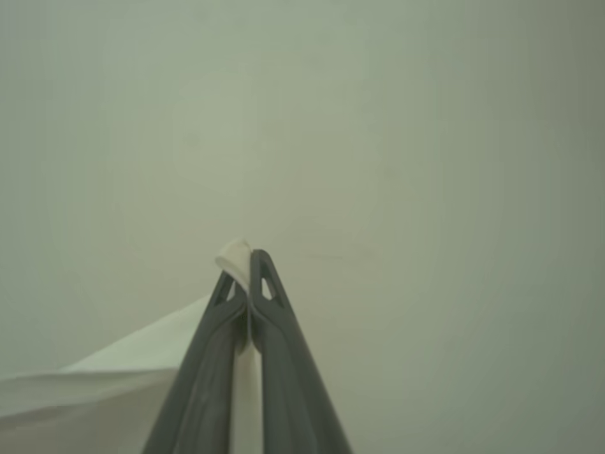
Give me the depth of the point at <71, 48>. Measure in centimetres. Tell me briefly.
I'd say 41.0 centimeters.
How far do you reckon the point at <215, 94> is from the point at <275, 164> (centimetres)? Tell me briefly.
My estimate is 12.6 centimeters.
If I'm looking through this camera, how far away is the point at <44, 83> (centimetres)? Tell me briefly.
Roughly 40.2 centimeters.
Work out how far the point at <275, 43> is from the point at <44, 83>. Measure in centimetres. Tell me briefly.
32.5 centimeters or so.
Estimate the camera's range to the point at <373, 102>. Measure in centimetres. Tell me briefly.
That's 42.9 centimeters.
